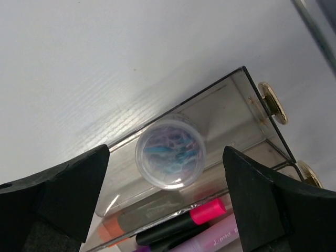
Question: Where does the pale pink pen @ x=220, y=237 sit laterally compared with the fingertips?
a. left by 5.6 cm
b. right by 5.6 cm
Answer: b

Question: Give the straight-line distance between the pink cap @ x=207, y=212 and the tool tip.
a. 1.2 cm
b. 10.5 cm
c. 5.1 cm
d. 2.4 cm
Answer: b

